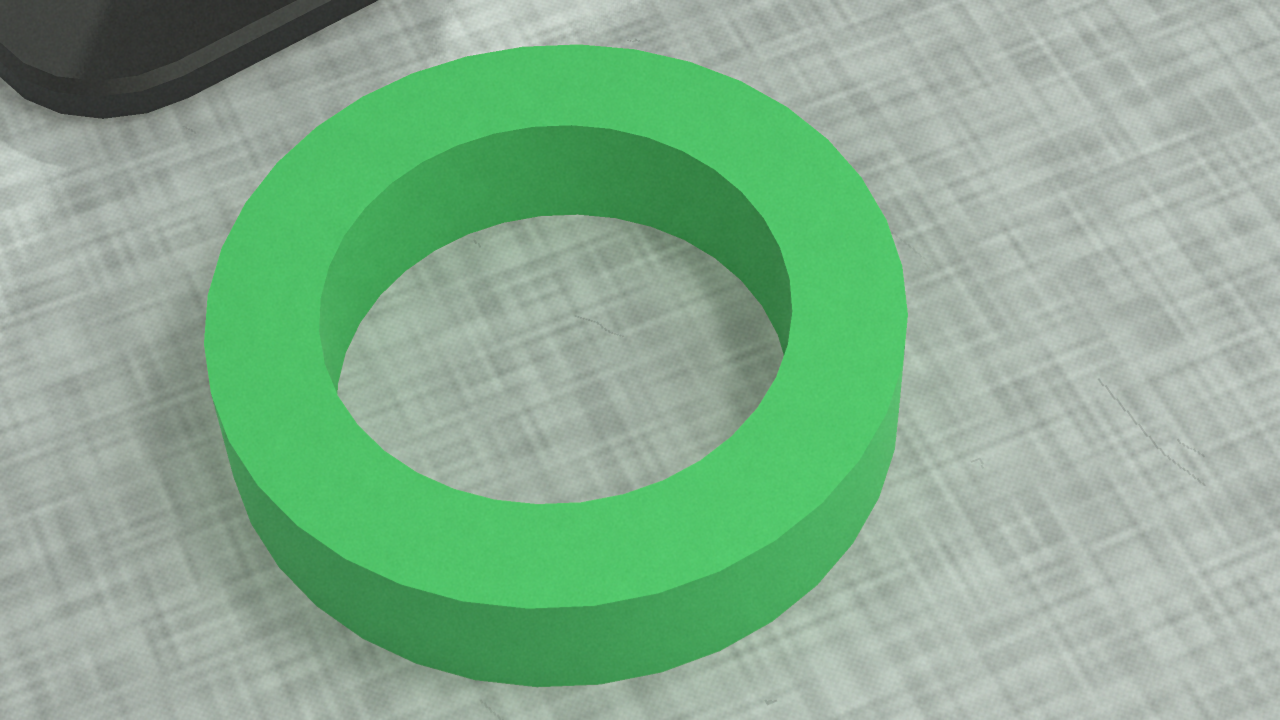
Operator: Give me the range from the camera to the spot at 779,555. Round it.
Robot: 41 centimetres
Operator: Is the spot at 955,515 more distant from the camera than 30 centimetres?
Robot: yes
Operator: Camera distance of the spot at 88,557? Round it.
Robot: 43 centimetres
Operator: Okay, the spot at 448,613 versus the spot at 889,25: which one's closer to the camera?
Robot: the spot at 448,613
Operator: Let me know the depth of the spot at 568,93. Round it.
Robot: 46 centimetres
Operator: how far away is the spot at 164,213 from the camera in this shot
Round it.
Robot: 47 centimetres
